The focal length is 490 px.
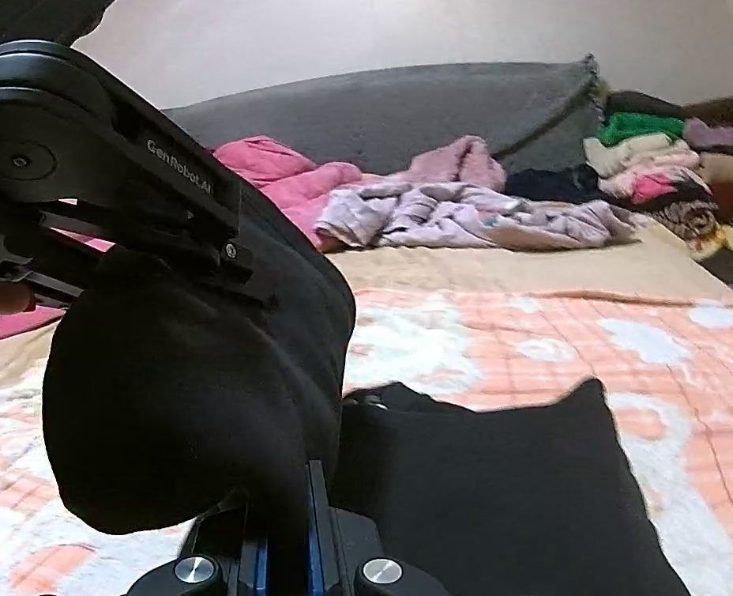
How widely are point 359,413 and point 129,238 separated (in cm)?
24.9

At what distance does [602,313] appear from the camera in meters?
0.566

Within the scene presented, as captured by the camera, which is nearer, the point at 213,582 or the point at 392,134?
the point at 213,582

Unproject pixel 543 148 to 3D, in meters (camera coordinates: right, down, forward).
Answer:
(0.757, -0.635, 1.883)

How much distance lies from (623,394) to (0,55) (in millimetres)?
427

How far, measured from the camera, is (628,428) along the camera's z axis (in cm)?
31.2

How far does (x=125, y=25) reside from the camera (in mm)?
2281

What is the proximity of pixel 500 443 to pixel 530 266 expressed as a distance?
1.937 ft

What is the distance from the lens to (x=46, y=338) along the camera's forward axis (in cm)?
68.1

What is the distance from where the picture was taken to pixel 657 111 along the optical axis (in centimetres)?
145.8

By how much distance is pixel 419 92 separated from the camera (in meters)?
2.007

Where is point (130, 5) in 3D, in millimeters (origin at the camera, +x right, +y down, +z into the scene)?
(-1283, -1787, 2243)

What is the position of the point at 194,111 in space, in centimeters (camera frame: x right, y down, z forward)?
(-83.2, -97.0, 223.3)

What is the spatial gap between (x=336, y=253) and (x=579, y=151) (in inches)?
54.04

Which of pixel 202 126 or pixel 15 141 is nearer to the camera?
pixel 15 141

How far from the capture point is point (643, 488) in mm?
246

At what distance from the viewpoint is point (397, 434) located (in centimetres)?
31.2

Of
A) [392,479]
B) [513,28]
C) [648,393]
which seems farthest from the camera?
[513,28]

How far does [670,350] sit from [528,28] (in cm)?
205.5

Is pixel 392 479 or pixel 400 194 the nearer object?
pixel 392 479

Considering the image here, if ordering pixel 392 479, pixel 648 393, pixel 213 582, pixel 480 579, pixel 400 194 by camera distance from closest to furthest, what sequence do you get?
pixel 213 582 → pixel 480 579 → pixel 392 479 → pixel 648 393 → pixel 400 194

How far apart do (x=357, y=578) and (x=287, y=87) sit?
235.5 centimetres

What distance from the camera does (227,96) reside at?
2213 millimetres
